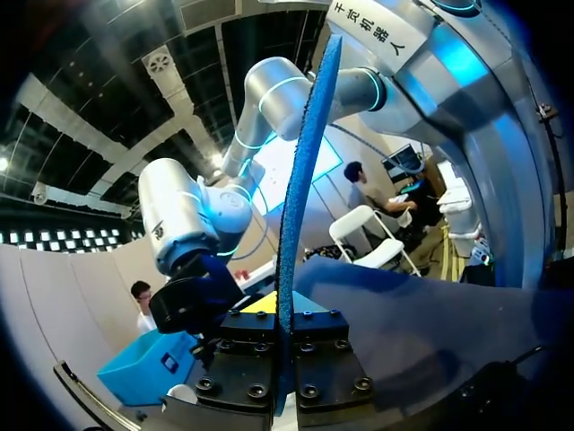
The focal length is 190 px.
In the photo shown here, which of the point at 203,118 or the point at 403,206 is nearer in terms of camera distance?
the point at 403,206

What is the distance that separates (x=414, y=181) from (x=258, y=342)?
101.64 inches

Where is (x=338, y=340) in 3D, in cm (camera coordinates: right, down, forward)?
(2.3, 5.2, 6.8)

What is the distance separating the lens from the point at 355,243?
1911 millimetres

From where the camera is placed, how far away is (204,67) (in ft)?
9.109

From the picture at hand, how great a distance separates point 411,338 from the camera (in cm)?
19.4

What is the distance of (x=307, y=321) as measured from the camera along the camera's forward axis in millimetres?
77

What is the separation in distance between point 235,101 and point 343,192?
13.199 ft

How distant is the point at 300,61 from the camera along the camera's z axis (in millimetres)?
3616

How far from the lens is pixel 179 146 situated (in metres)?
4.386

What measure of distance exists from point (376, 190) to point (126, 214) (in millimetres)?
7086

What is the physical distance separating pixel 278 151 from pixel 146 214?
1759 millimetres

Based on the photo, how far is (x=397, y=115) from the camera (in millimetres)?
363

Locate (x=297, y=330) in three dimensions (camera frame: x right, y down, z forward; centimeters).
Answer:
(0.5, 4.7, 7.0)

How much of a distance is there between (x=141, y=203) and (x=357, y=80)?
495 mm

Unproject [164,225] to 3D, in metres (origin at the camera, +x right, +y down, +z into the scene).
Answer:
(-0.145, 0.007, 0.195)

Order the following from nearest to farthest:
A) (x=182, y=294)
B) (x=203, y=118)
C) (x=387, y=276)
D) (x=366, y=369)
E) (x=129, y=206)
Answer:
(x=182, y=294) < (x=366, y=369) < (x=387, y=276) < (x=203, y=118) < (x=129, y=206)

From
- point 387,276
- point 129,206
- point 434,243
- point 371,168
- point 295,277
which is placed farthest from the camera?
point 129,206

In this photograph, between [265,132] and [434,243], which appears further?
[434,243]

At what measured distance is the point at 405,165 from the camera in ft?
6.369

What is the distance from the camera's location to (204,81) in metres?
3.098

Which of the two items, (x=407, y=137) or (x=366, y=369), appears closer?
(x=366, y=369)

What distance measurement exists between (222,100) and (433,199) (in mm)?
4847
